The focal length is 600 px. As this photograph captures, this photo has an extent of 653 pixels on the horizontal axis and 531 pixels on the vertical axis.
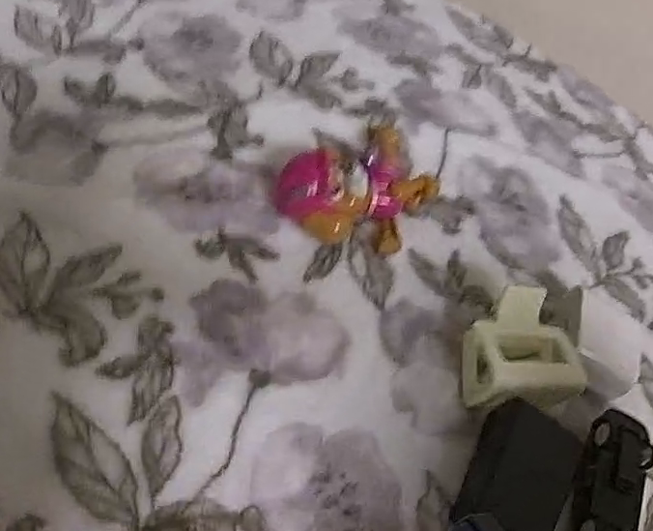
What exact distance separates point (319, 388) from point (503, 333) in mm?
84

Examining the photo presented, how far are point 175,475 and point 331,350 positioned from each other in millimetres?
83

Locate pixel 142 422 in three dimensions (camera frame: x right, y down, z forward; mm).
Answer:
(-69, 59, 210)

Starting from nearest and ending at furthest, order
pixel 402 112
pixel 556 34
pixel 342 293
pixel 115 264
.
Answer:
1. pixel 115 264
2. pixel 342 293
3. pixel 402 112
4. pixel 556 34

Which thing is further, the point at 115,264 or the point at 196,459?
the point at 115,264

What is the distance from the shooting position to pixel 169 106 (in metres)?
0.302

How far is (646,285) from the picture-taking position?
12.88 inches

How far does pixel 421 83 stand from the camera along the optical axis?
14.39 inches

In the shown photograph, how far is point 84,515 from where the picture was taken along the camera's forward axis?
0.608 feet

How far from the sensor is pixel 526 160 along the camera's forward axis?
0.352 metres

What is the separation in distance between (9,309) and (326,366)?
135 millimetres

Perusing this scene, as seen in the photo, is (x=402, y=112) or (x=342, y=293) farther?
(x=402, y=112)

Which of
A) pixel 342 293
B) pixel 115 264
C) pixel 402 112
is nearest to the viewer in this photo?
pixel 115 264

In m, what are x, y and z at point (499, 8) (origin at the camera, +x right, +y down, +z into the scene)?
(0.149, -0.210, 0.442)

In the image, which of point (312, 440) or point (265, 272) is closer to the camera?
point (312, 440)

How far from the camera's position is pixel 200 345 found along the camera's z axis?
233 millimetres

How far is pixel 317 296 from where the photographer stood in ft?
0.854

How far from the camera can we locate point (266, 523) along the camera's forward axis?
203 mm

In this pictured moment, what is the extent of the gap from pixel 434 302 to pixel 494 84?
19.3 centimetres

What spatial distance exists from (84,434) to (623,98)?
0.467 meters

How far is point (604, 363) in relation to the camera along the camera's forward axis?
256mm

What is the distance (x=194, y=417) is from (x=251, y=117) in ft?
0.547

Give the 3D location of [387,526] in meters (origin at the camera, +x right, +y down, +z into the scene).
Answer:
(0.027, 0.099, 0.214)
